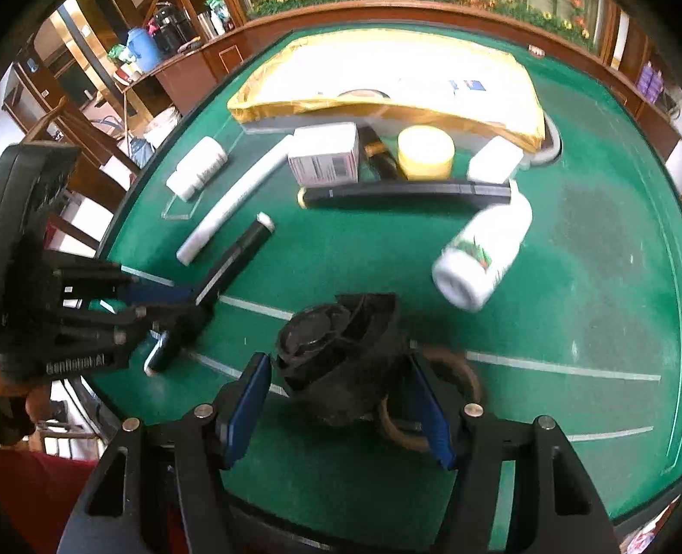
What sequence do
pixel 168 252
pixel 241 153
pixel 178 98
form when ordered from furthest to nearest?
pixel 178 98
pixel 241 153
pixel 168 252

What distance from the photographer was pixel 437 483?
0.102 m

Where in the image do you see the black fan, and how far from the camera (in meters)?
[340, 350], 0.103 meters

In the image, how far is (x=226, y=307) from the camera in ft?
0.536

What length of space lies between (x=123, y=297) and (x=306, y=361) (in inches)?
5.32

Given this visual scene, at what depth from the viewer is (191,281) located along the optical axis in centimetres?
17.8

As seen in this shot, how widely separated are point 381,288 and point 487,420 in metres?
0.098

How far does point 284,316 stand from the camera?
0.505 feet

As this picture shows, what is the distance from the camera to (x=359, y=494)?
0.106m

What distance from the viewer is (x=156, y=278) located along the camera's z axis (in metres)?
0.188

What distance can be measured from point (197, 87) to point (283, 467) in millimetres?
1708

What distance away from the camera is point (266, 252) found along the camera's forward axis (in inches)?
6.88

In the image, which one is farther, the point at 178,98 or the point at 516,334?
the point at 178,98

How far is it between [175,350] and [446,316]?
174 mm

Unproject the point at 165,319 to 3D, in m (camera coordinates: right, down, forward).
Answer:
(-0.103, 0.024, 0.129)

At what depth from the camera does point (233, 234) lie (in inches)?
7.37

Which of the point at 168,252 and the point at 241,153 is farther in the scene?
the point at 241,153

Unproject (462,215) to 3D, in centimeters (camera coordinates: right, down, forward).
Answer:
(8.1, -4.1, 16.1)
